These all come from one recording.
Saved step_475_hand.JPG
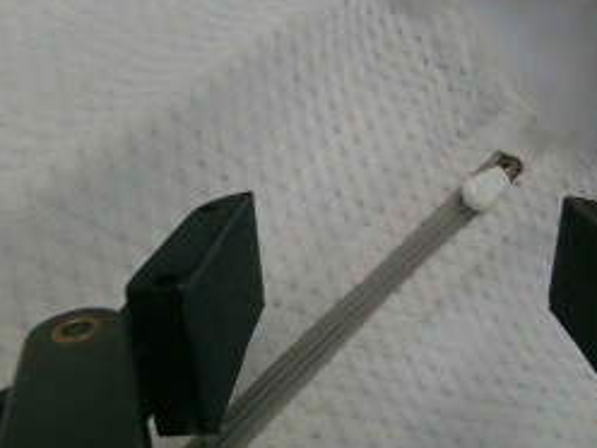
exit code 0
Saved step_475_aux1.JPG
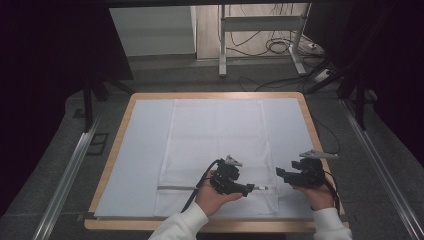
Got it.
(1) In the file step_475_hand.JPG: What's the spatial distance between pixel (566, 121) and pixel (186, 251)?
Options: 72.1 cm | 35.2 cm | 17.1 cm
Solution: 17.1 cm
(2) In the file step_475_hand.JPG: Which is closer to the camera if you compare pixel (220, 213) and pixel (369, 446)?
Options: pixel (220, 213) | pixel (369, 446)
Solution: pixel (220, 213)
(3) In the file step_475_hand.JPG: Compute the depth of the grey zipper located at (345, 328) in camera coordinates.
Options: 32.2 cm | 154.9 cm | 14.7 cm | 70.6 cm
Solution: 14.7 cm
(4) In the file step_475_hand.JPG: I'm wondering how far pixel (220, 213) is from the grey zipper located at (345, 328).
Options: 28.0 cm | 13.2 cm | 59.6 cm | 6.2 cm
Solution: 6.2 cm
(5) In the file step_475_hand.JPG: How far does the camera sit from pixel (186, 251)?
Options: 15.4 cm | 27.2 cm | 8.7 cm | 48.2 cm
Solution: 8.7 cm
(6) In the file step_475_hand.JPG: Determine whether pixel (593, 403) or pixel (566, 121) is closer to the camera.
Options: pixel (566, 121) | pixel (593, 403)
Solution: pixel (593, 403)
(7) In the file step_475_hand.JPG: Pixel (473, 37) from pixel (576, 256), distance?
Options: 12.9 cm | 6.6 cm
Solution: 12.9 cm
